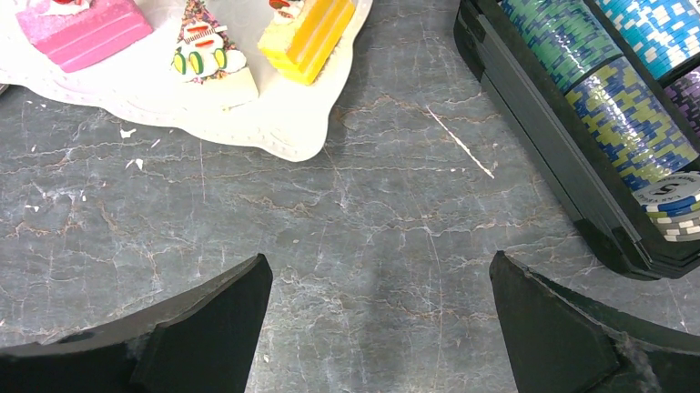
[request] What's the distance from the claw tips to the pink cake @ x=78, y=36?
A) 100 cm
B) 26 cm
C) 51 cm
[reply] B)
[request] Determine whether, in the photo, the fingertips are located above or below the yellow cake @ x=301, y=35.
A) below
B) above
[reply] A)
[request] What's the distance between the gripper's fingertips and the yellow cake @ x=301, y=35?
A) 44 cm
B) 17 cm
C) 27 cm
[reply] B)
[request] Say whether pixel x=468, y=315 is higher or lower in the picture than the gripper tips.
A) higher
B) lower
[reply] B)
